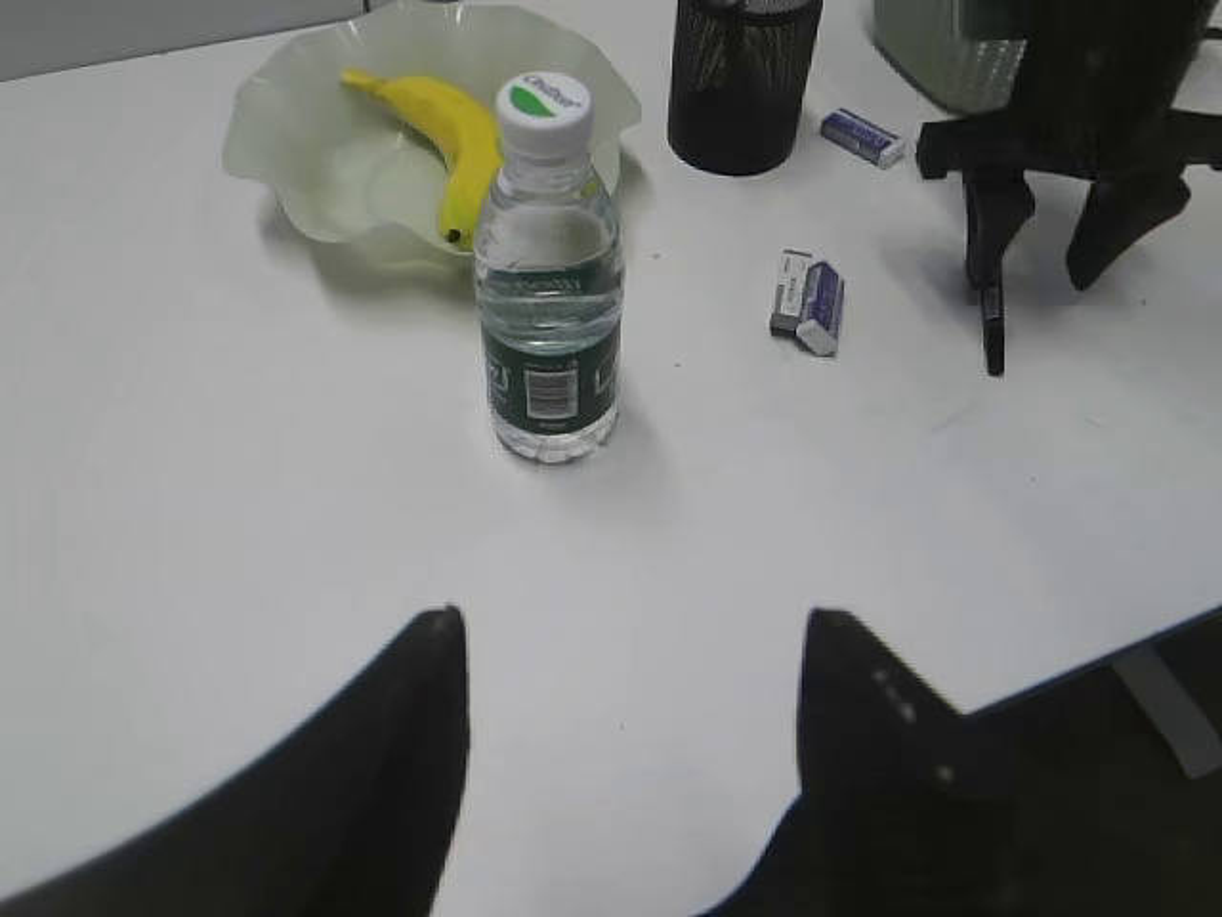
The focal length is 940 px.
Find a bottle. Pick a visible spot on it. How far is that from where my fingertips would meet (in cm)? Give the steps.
Where the fingertips would meet: pixel (634, 700), depth ≈ 12.0 cm
Bottle: pixel (548, 258), depth ≈ 33.0 cm
Forward = object depth − fingertip depth = 33.0 − 12.0 = 21.0 cm
Right of the fingertips ≈ -2.5 cm
Down from the fingertips ≈ -9.3 cm
Total distance = √(forward² + right² + down²) = √(21.0² + (-2.5)² + (-9.3)²) = 23.1 cm
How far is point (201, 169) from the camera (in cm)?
54.5
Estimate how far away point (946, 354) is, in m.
0.468
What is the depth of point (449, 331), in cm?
47.2
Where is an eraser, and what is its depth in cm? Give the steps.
Pixel: (846, 128)
Opposite edges: (824, 119), (901, 157)
Size in pixels = √((901 − 824)² + (157 − 119)²) = 86 px
Real size ≈ 5.2 cm
Distance from the camera = focal length × real size / size in pixels = 940 × 5.2 / 86 = 56.8 cm
